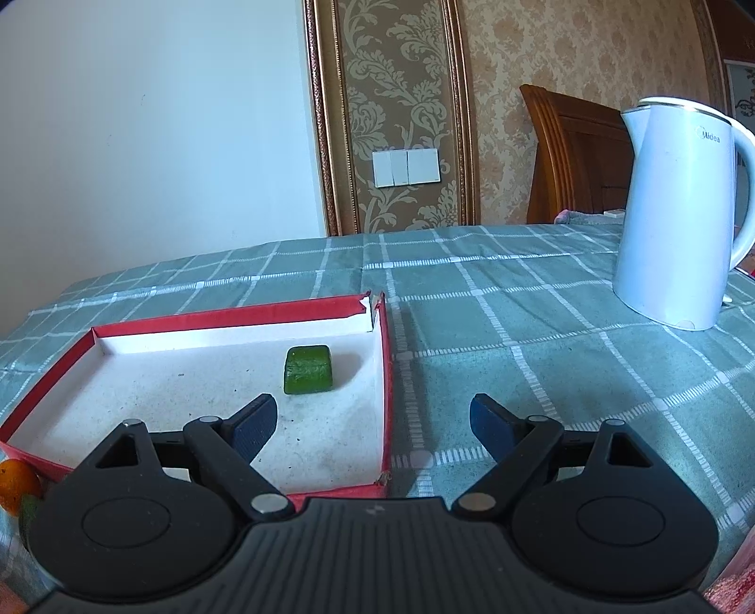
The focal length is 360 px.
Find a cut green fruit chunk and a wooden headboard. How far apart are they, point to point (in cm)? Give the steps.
Cut green fruit chunk: at (307, 371), depth: about 22.7 cm
Wooden headboard: at (585, 156), depth: about 88.1 cm
Offset across the image: about 88.8 cm
Depth offset = 88.1 - 22.7 = 65.4 cm
Distance = sqrt(offset across the image^2 + depth offset^2) = sqrt(88.8^2 + 65.4^2) = 110.3 cm
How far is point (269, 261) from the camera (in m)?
0.520
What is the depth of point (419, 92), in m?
0.739
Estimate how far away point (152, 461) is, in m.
0.064
